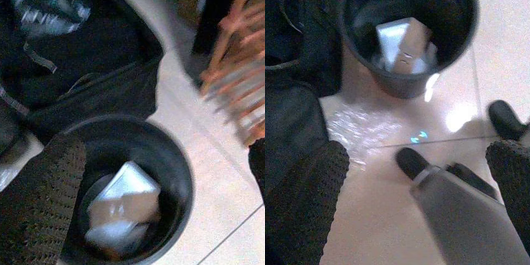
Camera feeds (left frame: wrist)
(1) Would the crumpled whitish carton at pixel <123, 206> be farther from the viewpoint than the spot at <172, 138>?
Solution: Yes.
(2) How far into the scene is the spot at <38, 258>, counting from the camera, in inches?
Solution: About 2.7 inches.
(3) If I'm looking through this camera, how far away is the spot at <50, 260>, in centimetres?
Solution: 7.3 centimetres from the camera.
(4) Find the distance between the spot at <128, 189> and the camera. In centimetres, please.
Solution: I'd estimate 52.8 centimetres.
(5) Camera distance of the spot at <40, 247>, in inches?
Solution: Its depth is about 2.7 inches.
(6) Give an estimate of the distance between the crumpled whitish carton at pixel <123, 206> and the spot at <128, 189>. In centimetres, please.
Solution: 3.5 centimetres or so.
